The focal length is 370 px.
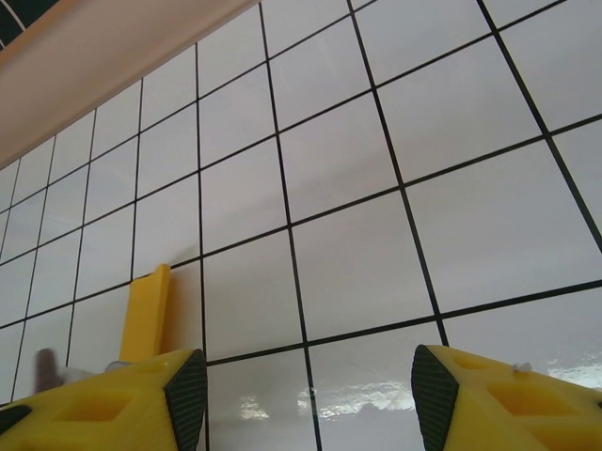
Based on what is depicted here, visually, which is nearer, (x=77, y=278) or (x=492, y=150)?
(x=492, y=150)

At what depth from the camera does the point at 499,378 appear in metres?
0.070

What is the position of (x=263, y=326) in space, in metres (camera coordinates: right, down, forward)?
(-0.030, 0.080, 0.305)

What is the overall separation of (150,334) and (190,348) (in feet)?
0.139

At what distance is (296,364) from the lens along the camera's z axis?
28.1 centimetres

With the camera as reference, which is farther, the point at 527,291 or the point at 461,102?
the point at 461,102

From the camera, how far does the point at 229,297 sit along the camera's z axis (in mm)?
331

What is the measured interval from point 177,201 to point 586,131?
0.361 meters

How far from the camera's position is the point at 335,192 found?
0.312 m

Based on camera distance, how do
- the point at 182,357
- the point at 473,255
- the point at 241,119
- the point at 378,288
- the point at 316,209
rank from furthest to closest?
the point at 241,119 > the point at 316,209 > the point at 378,288 > the point at 473,255 > the point at 182,357

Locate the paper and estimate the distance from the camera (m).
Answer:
[147, 315], 0.356 m

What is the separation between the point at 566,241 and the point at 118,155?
49.3 cm

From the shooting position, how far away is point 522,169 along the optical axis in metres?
0.247

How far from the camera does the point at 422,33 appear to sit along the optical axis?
0.318 m

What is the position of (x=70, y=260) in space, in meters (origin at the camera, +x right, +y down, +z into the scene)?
(-0.294, 0.040, 0.470)

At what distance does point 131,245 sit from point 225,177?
0.464ft

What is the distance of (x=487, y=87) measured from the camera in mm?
276

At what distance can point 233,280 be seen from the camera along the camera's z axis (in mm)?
335
